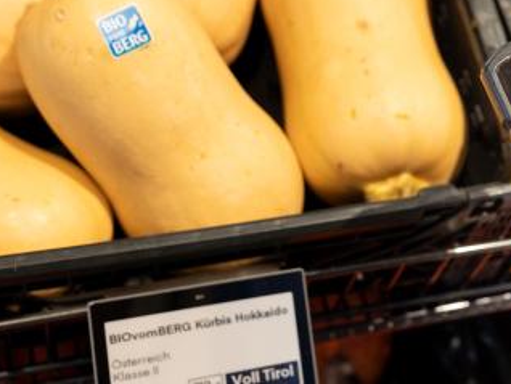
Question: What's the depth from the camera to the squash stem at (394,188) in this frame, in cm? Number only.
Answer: 64.1

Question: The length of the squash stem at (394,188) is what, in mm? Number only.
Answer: 39

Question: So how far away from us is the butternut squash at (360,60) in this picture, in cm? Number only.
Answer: 65.8

